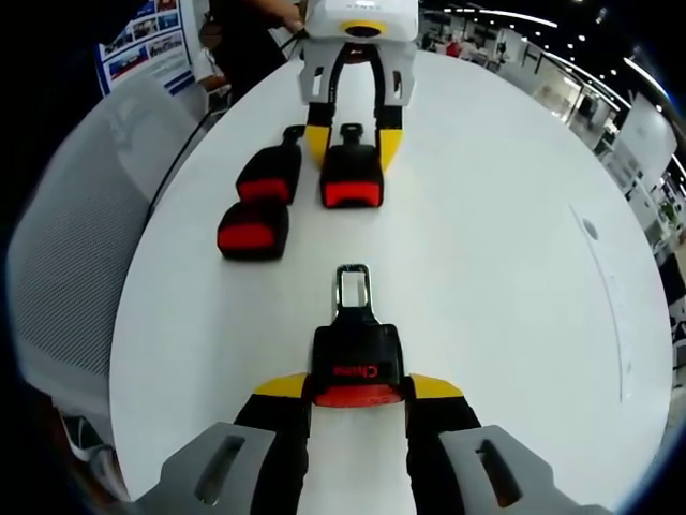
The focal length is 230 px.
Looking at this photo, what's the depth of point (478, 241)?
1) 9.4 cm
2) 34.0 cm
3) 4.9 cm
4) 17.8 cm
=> 4) 17.8 cm
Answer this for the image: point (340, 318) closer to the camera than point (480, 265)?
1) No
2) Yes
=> 2) Yes
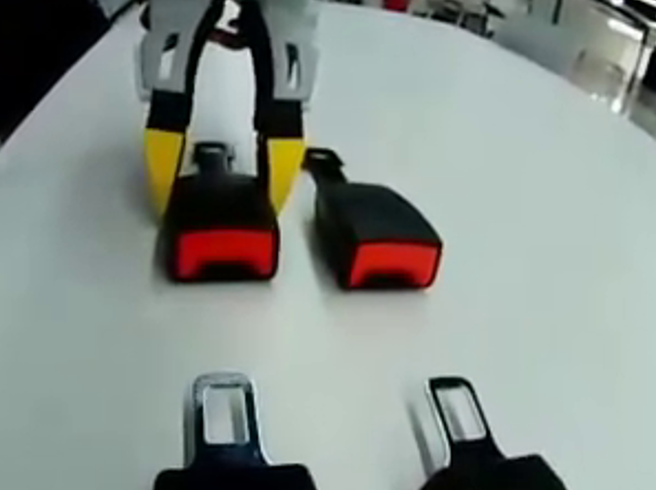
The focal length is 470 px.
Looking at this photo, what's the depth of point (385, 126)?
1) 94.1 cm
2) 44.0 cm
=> 2) 44.0 cm
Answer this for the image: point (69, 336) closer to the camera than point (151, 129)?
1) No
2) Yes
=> 2) Yes
